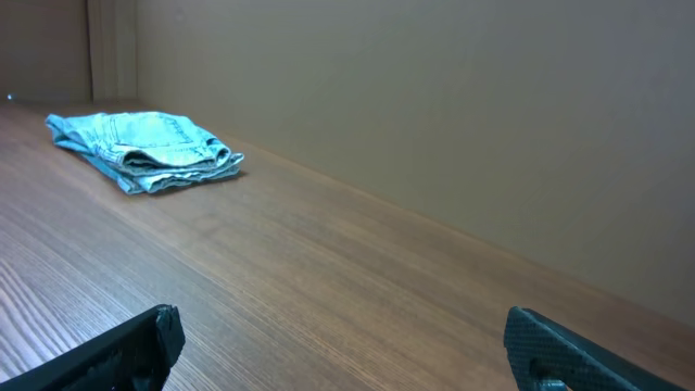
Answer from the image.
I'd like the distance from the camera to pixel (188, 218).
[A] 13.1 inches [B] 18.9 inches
[B]

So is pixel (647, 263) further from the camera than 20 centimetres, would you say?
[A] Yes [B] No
[A]

